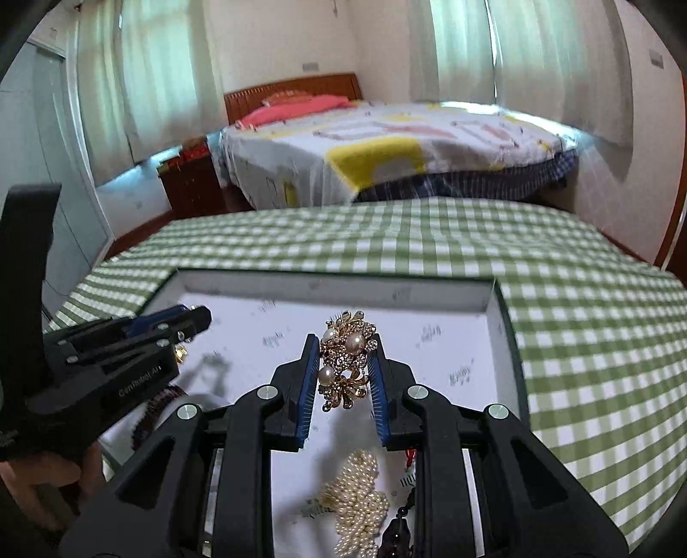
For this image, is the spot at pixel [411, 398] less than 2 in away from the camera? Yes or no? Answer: no
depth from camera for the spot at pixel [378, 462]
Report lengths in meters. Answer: 0.127 m
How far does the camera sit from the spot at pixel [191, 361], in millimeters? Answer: 200 mm
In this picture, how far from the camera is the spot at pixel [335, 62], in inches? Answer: 81.0 in
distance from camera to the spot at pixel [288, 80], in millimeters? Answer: 1949 mm
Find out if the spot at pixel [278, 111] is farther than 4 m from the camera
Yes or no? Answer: no
